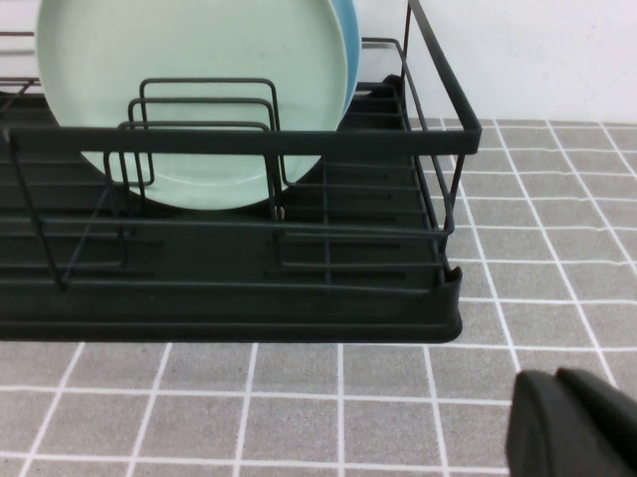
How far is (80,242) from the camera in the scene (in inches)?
12.41

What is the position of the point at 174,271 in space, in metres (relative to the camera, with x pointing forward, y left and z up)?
(0.300, 0.068, -0.013)

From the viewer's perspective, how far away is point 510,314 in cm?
29.1

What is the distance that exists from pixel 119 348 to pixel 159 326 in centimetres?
2.1

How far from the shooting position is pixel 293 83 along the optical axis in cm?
29.6

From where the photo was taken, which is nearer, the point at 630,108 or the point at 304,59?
the point at 304,59

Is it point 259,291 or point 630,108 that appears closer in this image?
point 259,291

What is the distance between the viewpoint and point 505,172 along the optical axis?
38.8 centimetres

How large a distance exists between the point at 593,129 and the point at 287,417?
32.0cm

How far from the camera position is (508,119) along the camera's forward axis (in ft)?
1.440

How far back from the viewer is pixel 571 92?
422 millimetres

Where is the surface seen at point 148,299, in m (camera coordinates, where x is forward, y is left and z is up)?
(0.285, 0.077, -0.026)

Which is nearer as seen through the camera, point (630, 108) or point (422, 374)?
point (422, 374)

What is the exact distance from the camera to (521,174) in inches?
15.24

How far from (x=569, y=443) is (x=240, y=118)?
251mm

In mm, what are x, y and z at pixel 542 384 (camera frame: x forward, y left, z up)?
(105, -41, -24)

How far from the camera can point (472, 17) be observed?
0.386m

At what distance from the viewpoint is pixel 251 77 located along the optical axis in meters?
0.295

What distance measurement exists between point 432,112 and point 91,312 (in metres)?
0.282

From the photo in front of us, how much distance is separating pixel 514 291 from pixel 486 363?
0.052m

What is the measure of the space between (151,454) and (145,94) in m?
0.170
